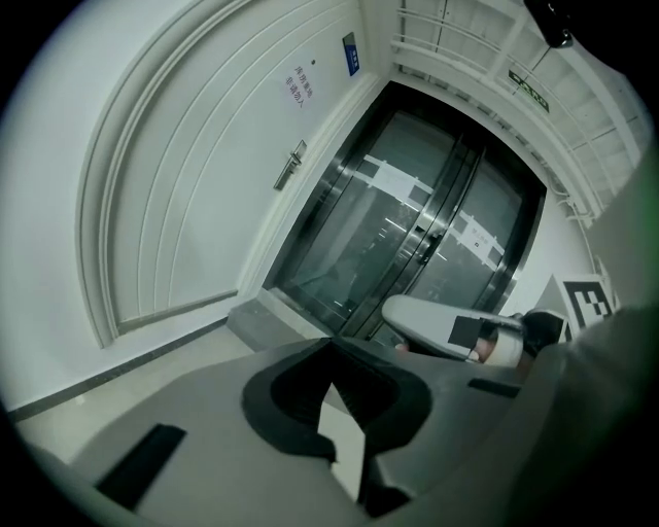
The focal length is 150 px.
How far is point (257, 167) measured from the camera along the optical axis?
644 millimetres

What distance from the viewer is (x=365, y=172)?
1.178 m

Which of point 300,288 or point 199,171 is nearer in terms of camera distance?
point 199,171

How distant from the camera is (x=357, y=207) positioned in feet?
4.001

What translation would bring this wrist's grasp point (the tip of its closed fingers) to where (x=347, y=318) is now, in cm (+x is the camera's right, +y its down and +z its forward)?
(14.9, 43.3, 119.0)

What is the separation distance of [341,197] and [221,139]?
3.179 ft

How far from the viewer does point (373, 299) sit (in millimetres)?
1226

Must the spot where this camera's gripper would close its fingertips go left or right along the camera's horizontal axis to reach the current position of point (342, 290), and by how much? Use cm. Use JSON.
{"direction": "right", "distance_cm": 10.2}

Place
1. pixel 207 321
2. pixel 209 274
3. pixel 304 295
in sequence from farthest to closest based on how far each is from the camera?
pixel 304 295, pixel 207 321, pixel 209 274

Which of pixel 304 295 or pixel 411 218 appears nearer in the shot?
pixel 411 218

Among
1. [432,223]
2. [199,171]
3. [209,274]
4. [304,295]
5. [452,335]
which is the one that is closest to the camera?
[452,335]

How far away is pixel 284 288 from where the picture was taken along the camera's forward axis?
1417 mm

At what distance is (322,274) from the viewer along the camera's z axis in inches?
52.49

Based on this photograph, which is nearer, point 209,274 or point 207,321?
point 209,274

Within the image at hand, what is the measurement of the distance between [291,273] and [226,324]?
71.2 cm

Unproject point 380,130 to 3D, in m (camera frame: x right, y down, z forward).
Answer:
(0.457, -1.193, 1.105)

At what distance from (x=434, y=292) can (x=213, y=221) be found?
154.2 cm

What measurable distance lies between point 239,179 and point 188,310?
0.759 m

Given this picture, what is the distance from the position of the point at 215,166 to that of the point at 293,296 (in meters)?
1.176

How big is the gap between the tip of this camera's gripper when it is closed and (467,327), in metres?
0.087

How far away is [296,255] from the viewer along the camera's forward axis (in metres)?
1.354

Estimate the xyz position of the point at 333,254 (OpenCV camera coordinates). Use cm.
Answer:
(3.1, -6.8, 130.0)

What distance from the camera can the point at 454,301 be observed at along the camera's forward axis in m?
1.087

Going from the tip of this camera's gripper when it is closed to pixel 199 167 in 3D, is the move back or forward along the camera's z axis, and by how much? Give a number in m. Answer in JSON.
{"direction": "forward", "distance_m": 0.299}

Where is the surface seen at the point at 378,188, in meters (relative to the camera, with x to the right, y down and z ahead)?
(0.400, -0.606, 1.168)

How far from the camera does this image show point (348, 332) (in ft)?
4.222

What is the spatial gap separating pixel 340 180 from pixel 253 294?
1.256 metres
